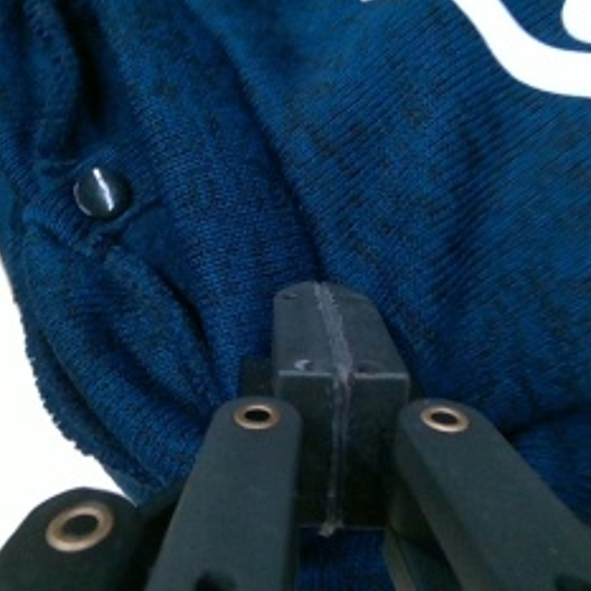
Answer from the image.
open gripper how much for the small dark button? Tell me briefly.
0.6 inches
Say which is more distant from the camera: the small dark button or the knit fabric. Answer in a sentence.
The more distant is the small dark button.
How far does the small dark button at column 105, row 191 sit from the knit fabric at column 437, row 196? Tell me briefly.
Roughly 3.6 inches.
